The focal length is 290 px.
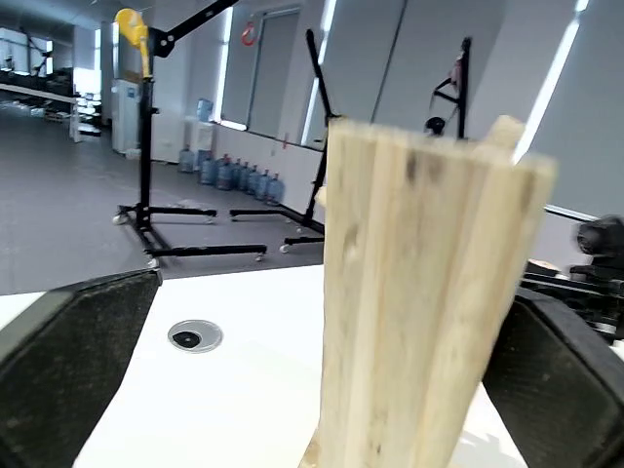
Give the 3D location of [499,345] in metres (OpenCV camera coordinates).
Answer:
(0.045, 0.021, 0.070)

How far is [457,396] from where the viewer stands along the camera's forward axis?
0.204 ft

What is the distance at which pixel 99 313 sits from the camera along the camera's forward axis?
2.68 inches

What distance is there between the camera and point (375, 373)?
0.065m

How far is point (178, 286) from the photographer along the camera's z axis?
418mm

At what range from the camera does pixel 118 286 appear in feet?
0.247

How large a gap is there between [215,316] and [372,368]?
34.2 cm

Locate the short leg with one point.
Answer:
[419, 312]

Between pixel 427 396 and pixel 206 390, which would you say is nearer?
pixel 427 396

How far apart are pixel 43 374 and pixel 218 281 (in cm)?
41.7

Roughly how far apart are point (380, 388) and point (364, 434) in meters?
0.015

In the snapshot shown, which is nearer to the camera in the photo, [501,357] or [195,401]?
[501,357]

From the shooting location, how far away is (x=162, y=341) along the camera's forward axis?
314 mm

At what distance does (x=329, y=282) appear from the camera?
0.243 feet

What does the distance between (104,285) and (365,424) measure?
7.0 centimetres

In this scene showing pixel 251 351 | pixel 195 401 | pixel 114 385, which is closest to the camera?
pixel 114 385

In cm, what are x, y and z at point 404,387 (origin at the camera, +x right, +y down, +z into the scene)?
(2.0, 2.9, 6.4)

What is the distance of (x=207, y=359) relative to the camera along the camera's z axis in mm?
306
